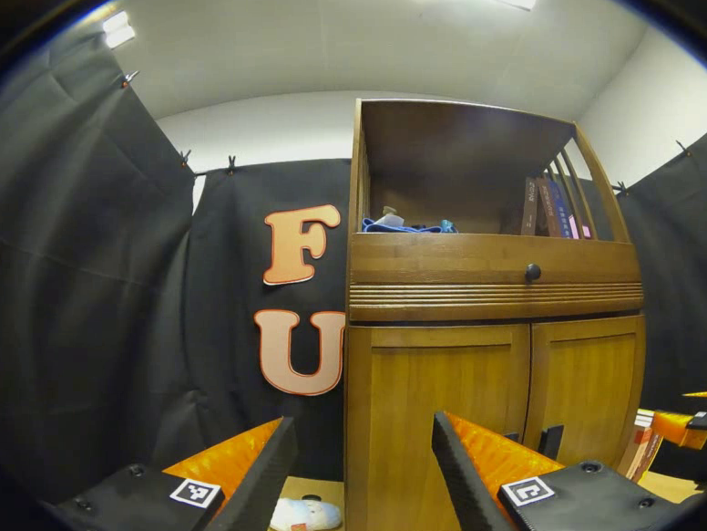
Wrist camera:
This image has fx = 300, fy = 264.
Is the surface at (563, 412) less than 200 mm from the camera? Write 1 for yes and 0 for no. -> 0
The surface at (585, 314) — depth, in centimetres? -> 36.6
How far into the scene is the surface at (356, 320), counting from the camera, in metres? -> 0.408
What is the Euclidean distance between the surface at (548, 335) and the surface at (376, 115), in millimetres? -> 708
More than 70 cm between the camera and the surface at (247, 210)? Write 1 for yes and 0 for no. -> 1
